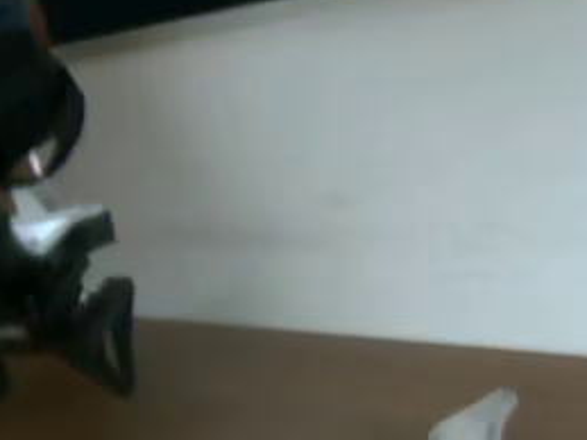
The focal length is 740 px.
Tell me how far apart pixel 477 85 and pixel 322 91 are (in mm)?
178

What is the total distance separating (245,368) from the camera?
86.8 cm

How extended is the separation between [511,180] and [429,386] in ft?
0.723

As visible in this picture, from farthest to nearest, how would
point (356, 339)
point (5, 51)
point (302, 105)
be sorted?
point (356, 339) → point (302, 105) → point (5, 51)

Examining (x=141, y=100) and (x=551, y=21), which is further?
(x=141, y=100)

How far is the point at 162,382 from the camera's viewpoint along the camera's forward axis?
2.921 ft

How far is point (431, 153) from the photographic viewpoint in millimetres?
730

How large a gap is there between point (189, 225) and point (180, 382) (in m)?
0.214

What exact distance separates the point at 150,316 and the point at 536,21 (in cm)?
71.9

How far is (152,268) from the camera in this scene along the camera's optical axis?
107.1cm

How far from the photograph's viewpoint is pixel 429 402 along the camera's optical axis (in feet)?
2.265

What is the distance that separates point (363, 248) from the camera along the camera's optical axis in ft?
2.715

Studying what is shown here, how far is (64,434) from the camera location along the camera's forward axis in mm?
825

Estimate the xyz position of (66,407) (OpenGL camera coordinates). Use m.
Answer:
(-0.254, -0.216, -0.888)

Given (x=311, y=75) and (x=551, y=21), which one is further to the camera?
(x=311, y=75)

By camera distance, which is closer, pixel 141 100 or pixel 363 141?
pixel 363 141

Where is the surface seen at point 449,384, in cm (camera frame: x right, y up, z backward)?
(15.7, -16.4, -71.3)

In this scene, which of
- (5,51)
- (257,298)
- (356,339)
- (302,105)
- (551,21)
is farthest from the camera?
(257,298)

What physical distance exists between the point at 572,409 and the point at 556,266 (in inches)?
5.58

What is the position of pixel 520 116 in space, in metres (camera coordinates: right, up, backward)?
(0.208, 0.095, -0.657)

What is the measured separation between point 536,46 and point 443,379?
0.335 m

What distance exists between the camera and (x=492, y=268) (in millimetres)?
733

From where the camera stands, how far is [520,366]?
2.330 ft
